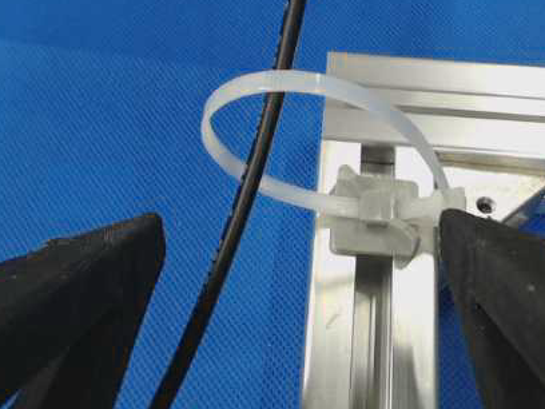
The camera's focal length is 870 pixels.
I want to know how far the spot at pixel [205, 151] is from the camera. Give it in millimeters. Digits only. 236
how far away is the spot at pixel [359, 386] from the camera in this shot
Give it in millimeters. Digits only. 185
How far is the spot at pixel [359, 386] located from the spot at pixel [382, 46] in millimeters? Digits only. 107
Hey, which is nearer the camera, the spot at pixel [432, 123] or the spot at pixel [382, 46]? spot at pixel [432, 123]
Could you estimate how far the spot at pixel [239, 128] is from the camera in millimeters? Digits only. 239
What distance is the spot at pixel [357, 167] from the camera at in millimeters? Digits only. 202
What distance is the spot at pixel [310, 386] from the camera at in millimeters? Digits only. 179
